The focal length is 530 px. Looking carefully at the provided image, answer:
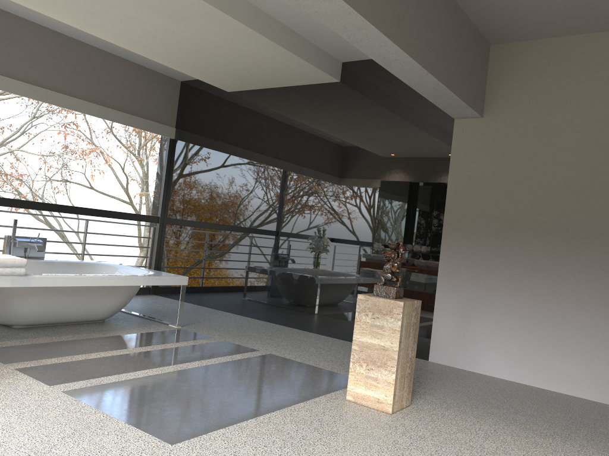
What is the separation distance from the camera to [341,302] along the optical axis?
18.3 ft

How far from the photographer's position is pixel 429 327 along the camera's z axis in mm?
4994

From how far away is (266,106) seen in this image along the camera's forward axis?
21.0 ft

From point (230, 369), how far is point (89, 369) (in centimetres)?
96

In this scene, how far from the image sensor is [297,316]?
588cm

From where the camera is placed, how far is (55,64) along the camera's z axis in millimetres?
5904

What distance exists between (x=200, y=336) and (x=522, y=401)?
109 inches

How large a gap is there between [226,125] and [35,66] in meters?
2.24

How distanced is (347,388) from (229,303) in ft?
9.85

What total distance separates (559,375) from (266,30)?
3889mm

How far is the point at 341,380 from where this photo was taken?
3.90 m

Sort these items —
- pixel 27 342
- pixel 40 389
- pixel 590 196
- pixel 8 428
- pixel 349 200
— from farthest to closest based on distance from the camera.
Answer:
pixel 349 200
pixel 590 196
pixel 27 342
pixel 40 389
pixel 8 428

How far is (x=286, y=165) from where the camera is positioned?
6.15 metres

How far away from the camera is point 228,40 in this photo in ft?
16.3

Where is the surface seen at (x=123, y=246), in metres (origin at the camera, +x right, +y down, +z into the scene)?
(-3.57, 0.46, 10.40)

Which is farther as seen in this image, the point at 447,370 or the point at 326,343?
the point at 326,343

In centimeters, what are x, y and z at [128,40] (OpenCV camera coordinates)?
(-175, -182, 526)

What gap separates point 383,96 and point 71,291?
354 cm

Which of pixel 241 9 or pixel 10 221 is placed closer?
pixel 241 9

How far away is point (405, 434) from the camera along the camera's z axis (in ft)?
9.63

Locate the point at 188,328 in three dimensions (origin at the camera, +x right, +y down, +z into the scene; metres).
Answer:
(-1.14, 1.05, 5.21)

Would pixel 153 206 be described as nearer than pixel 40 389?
No

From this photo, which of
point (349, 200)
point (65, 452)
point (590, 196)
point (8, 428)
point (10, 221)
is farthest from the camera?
point (10, 221)
